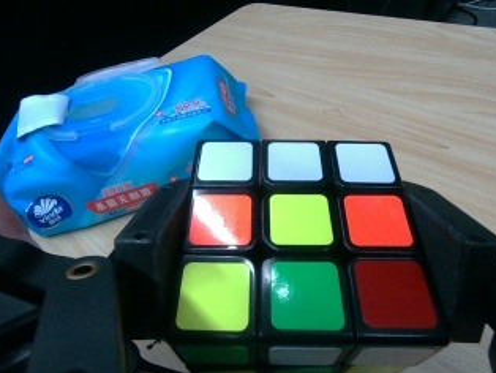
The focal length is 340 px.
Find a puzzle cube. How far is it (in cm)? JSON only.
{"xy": [300, 244], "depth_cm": 7.0}
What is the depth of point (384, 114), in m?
0.30
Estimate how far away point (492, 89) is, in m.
0.29
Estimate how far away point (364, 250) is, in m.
0.07
